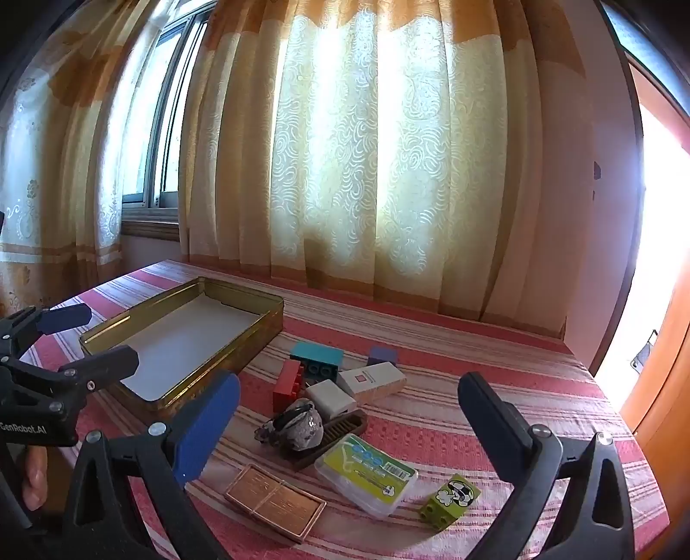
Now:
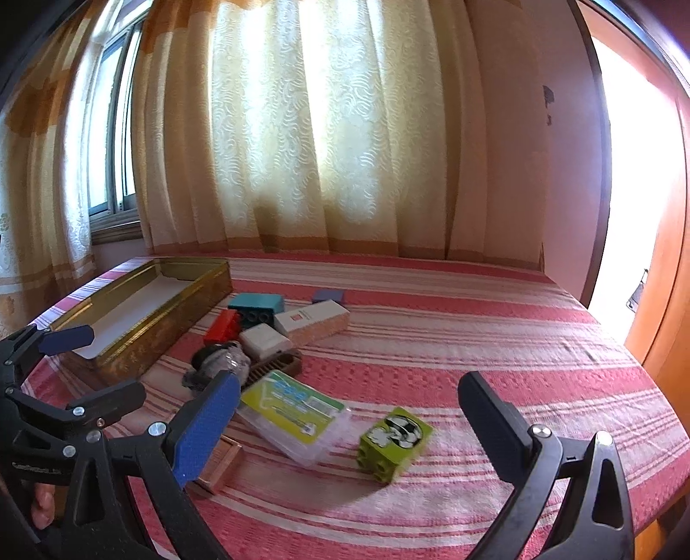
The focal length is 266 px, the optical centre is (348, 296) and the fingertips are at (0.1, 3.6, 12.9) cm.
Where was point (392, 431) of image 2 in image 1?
[453, 493]
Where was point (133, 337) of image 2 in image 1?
[196, 380]
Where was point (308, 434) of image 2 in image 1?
[388, 495]
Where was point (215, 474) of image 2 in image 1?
[305, 529]
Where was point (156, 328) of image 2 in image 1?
[216, 369]
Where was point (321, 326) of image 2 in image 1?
[382, 389]
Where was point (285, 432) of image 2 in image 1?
[363, 490]
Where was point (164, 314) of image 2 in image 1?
[225, 356]
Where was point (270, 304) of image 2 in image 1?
[333, 360]
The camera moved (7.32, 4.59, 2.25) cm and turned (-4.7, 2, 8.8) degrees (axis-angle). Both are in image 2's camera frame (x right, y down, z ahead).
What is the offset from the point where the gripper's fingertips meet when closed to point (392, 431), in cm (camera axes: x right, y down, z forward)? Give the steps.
In image 1: (453, 493)
Lens distortion: too large to triangulate
Estimated depth ≈ 14.8 cm
Right of the camera ≈ 2.7 cm
Down from the camera ≈ 8.4 cm
From the fingertips = (right, down, depth) − fingertips = (2.7, 8.4, 14.8) − (0.1, 3.6, 12.9) = (2.6, 4.8, 1.9) cm
Between the fingers? no
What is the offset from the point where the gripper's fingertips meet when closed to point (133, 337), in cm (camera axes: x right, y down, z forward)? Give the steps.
In image 1: (196, 380)
Lens distortion: too large to triangulate
Estimated depth ≈ 20.3 cm
Right of the camera ≈ -22.0 cm
Down from the camera ≈ 4.2 cm
From the fingertips = (right, down, depth) − fingertips = (-22.0, 4.2, 20.3) − (0.1, 3.6, 12.9) = (-22.1, 0.6, 7.4) cm
Between the fingers? no
